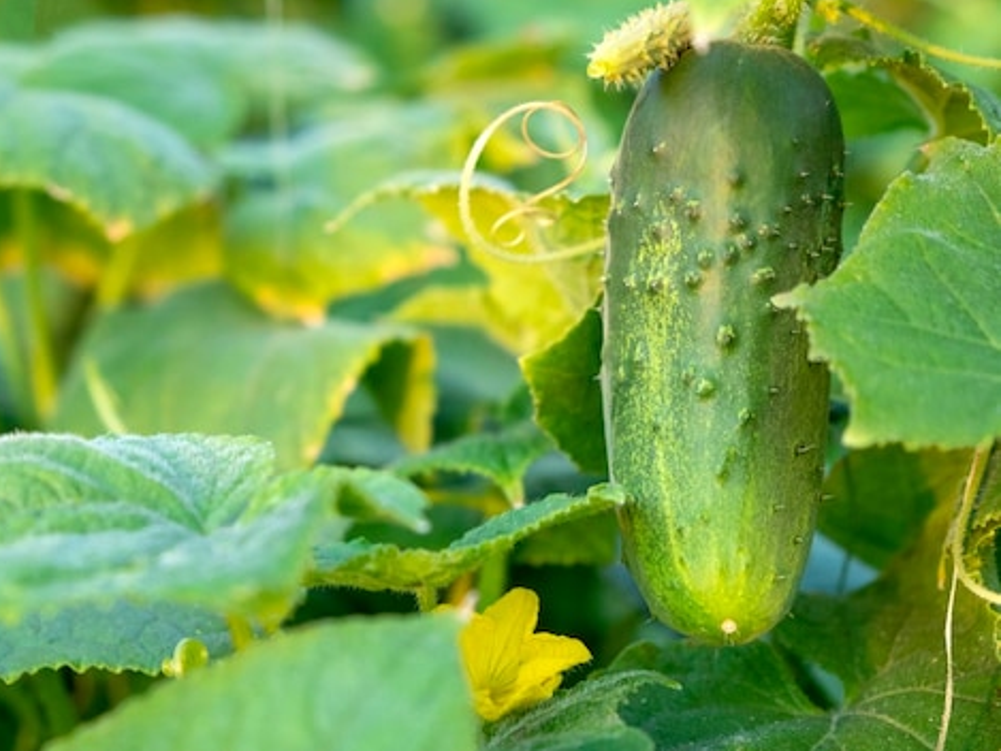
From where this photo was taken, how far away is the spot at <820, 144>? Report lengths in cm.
52.5

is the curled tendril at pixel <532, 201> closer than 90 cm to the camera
Yep.

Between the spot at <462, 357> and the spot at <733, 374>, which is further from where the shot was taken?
spot at <462, 357>

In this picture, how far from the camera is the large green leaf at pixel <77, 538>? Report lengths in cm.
46.3

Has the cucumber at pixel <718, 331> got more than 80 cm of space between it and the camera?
Nope.

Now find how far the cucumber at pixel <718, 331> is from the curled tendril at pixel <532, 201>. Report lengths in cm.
8.0

